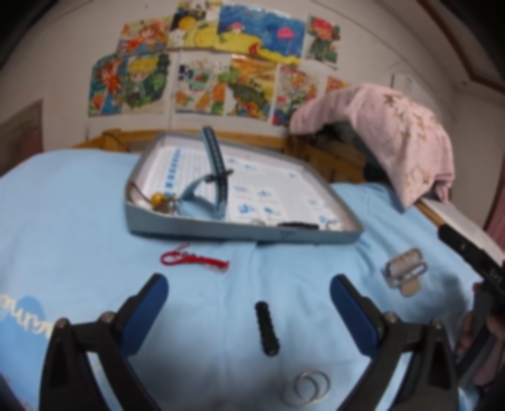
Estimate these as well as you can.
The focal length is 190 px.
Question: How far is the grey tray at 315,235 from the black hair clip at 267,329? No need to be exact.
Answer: about 14 cm

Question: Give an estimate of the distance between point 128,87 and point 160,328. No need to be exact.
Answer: about 113 cm

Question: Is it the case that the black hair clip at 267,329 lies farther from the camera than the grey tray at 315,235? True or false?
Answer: false

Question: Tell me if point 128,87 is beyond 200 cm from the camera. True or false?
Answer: false

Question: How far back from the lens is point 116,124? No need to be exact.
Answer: about 79 cm

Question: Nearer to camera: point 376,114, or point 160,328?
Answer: point 160,328

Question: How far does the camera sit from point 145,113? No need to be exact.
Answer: about 81 cm

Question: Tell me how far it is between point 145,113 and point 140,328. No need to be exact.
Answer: about 109 cm

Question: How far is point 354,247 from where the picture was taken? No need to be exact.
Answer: about 27 cm

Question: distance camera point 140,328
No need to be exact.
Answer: about 7 cm

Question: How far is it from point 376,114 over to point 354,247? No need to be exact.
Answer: about 45 cm

